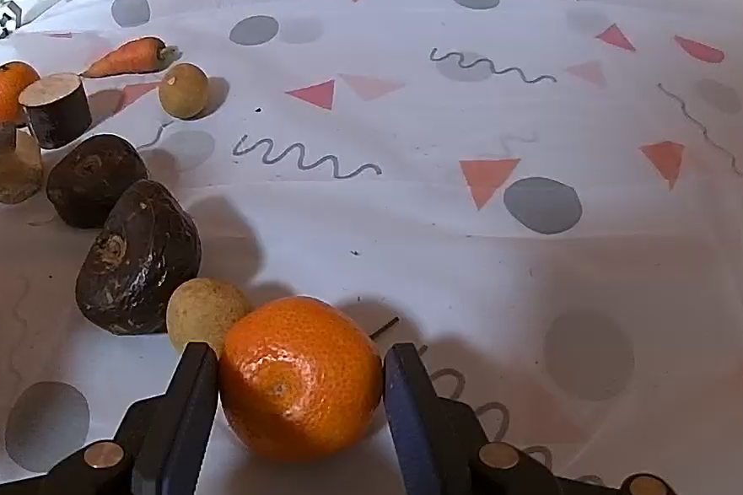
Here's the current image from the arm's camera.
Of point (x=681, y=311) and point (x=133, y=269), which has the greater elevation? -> Point (x=133, y=269) is higher.
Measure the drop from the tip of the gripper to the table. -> I'd estimate 1.6 centimetres.
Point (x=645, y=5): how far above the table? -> Its height is 1.6 centimetres.
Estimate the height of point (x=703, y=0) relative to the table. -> Its height is 2.6 centimetres.
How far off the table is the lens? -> It's 13.2 centimetres up.
